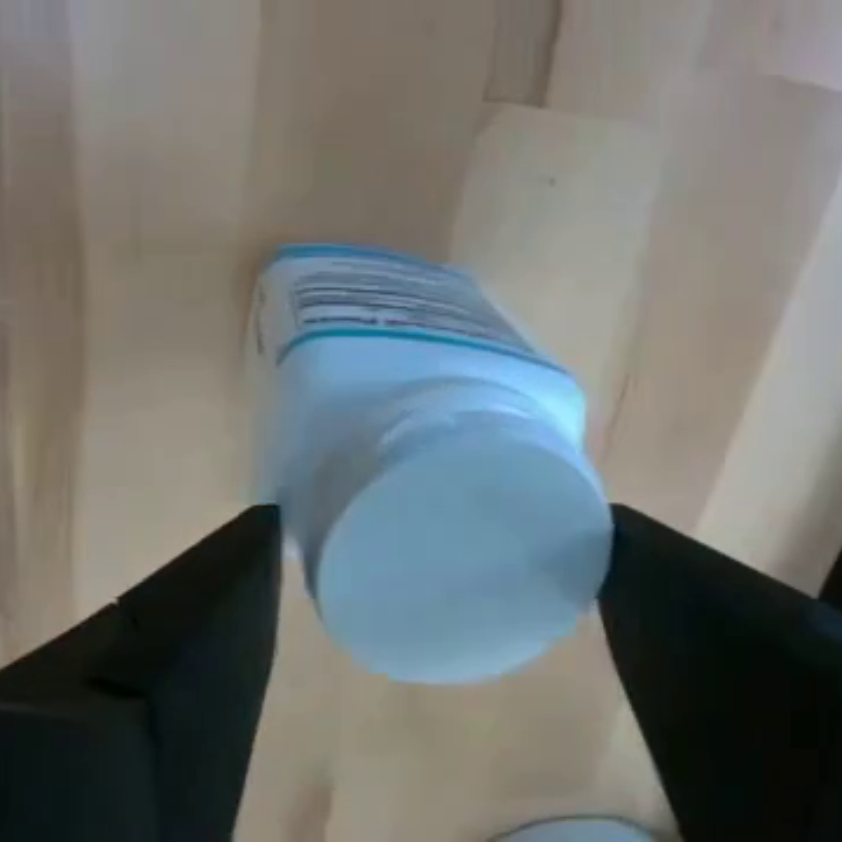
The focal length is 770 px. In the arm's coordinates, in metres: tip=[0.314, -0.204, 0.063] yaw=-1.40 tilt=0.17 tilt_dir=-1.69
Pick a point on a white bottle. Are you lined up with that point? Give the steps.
White bottle: at (424, 478)
Where the gripper would land: (456, 548)
Gap right in the image ≈ -0.008 m
Gap up in the image ≈ 0.019 m
Image right, in the arm's axes = (cos(yaw), sin(yaw)) = (cos(-1.40), sin(-1.40)) = (0.170, -0.985)
Image up, in the arm's axes = (-sin(yaw), cos(yaw)) = (0.985, 0.170)
Move = gap right × image right + gap up × image up = -0.008 × (0.170, -0.985) + 0.019 × (0.985, 0.170) = (0.017, 0.011) m
Target = tip + move = (0.314, -0.204) + (0.017, 0.011) = (0.331, -0.193) m
Length of the move = √(0.017² + 0.011²) = 0.02025 m
Lined up (within 0.02 m)? 0.02025 ≥ 0.02, so no
